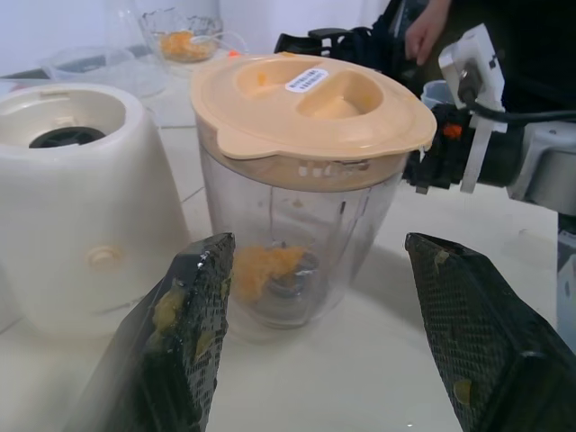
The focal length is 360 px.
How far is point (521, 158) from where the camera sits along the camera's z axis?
236mm

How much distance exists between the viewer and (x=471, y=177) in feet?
0.81

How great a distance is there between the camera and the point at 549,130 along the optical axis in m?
0.23

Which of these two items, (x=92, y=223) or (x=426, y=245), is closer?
(x=426, y=245)

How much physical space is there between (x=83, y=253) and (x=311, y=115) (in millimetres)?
159

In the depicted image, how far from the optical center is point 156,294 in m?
0.07

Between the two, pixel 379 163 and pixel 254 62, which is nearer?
pixel 379 163

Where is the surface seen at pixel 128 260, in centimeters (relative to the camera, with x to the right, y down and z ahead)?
(-10.4, 2.9, 23.4)

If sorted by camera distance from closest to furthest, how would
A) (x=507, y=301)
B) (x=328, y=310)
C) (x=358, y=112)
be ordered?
(x=507, y=301) → (x=358, y=112) → (x=328, y=310)

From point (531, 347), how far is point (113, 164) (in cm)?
20.6

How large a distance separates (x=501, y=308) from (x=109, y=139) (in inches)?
8.14

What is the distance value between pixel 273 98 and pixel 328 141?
42 millimetres

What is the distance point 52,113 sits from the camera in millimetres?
236

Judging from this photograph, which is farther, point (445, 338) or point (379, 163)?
point (379, 163)

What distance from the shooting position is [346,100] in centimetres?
21.3

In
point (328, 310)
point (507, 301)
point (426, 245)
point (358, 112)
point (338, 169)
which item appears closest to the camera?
point (507, 301)

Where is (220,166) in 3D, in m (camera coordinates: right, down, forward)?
(-0.032, -0.024, 0.176)

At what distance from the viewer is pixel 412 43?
81.3cm

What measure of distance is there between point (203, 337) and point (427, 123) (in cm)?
15.7

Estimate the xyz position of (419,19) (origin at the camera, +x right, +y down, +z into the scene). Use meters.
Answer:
(0.302, -0.447, 0.797)

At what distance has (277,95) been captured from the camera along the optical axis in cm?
17.9

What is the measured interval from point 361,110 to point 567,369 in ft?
0.57

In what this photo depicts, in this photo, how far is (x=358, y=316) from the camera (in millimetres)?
295
